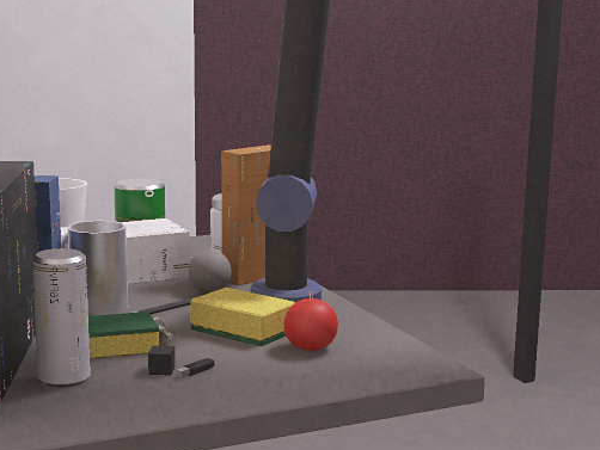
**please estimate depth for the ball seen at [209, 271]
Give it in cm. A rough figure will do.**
144

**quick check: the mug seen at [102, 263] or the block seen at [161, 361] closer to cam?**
block

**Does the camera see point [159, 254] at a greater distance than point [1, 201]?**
yes

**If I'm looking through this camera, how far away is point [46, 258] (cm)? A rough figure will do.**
110

